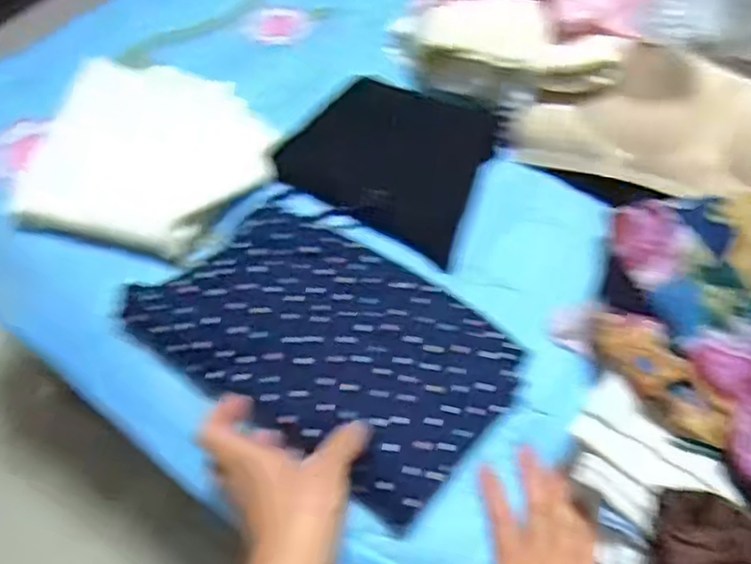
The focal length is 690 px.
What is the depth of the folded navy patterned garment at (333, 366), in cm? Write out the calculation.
Edges: (129, 285), (428, 503)
Actual size ≈ 29.3 cm
Apparent size = sqrt((428 - 129)^2 + (503 - 285)^2) = 370 px
Distance = focal length * actual size / apparent size = 690 * 29.3 / 370 = 54.6 cm
